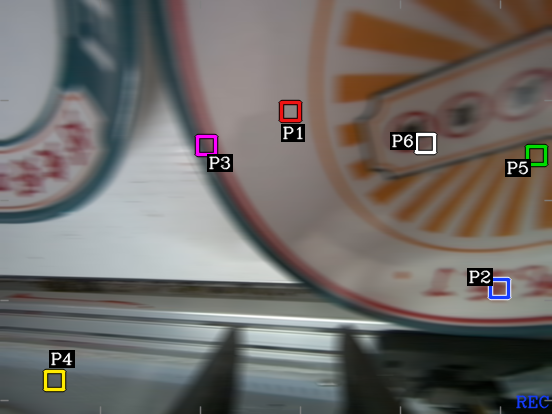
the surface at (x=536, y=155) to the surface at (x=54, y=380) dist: 47.6 cm
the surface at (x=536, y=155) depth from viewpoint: 6.1 cm
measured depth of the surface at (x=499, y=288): 8.5 cm
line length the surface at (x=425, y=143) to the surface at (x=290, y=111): 4.0 cm
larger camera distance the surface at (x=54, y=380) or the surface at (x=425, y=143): the surface at (x=54, y=380)
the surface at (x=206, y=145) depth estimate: 6.3 cm
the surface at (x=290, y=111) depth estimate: 6.6 cm
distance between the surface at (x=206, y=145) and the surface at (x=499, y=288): 11.6 cm
